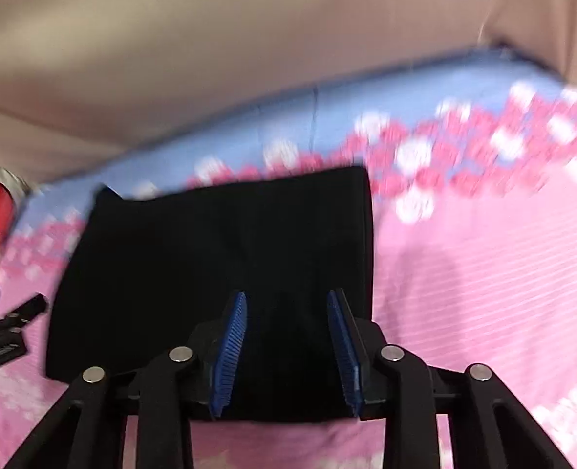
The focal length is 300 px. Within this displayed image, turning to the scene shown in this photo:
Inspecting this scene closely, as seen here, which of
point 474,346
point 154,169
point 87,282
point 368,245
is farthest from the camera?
point 154,169

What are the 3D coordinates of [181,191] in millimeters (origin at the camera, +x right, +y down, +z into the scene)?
(-106, -41, 283)

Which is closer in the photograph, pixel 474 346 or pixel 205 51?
pixel 474 346

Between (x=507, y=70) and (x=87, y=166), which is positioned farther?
(x=87, y=166)

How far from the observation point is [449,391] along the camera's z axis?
6.7 cm

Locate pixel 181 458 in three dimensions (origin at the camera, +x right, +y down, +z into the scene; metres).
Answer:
(-0.022, 0.046, 0.046)

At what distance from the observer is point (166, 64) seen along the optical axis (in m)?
0.254

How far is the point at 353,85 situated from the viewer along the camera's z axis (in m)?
0.307

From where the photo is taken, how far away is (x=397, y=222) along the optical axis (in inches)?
8.54

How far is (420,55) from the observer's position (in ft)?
0.914

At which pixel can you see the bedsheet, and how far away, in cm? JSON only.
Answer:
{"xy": [507, 282], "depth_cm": 16.4}

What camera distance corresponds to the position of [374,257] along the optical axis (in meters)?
0.209

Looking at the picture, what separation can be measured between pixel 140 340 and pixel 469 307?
0.823ft

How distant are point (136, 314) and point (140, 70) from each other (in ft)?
0.797

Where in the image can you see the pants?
(210, 262)

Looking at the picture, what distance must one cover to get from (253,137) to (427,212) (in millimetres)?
205

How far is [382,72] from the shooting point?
30.2 centimetres

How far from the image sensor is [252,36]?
237 mm

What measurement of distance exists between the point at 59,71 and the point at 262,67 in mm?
234
